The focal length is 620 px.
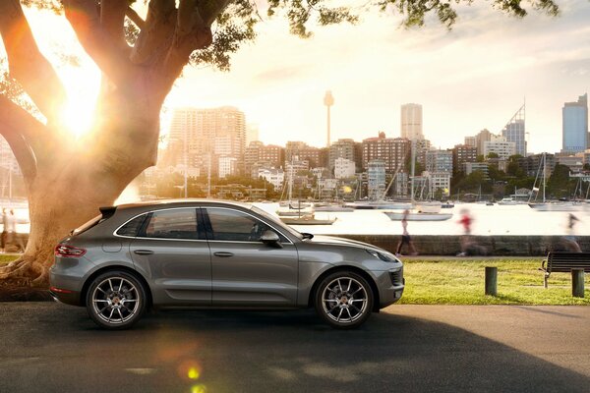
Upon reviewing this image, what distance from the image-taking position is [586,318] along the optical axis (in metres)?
8.47

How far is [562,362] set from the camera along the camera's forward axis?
6.12 meters

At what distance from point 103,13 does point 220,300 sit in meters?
6.41

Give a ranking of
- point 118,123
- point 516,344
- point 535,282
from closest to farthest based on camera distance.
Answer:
point 516,344 < point 118,123 < point 535,282

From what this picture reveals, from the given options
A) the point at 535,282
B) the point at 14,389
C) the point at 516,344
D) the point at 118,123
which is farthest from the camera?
the point at 535,282

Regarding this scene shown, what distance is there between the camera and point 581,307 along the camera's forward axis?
9602 millimetres

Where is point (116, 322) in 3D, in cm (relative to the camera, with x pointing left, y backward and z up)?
(216, -754, -153)

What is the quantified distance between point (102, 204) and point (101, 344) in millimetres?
5157

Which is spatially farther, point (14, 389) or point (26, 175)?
point (26, 175)

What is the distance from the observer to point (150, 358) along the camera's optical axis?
20.4 ft

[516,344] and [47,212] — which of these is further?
[47,212]

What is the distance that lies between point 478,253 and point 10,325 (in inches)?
696

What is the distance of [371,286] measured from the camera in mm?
7730

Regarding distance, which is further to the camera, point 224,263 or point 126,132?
point 126,132

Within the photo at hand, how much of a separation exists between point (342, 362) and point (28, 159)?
8.59m

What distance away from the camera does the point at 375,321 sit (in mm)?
8188

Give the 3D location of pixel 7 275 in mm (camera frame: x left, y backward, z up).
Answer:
(5268, -11391, -1450)

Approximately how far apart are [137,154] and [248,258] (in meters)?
4.80

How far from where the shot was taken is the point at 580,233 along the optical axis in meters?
59.8

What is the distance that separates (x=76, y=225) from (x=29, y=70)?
3058mm

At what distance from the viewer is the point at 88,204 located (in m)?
11.4

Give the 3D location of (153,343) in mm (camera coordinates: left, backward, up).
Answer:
(1557, -6863, -1622)

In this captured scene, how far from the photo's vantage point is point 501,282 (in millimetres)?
13766
